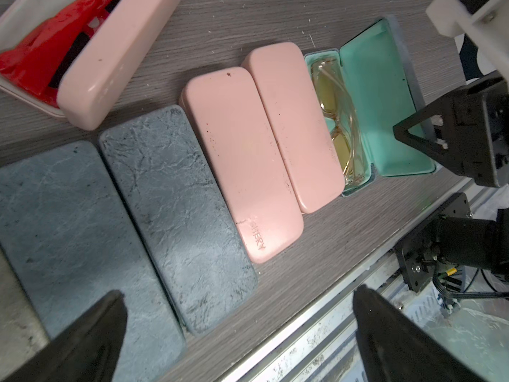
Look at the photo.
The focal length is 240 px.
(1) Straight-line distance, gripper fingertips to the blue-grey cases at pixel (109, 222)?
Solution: 107 mm
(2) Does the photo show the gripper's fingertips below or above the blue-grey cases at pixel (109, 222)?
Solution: below
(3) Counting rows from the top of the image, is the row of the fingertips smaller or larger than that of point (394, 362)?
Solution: smaller
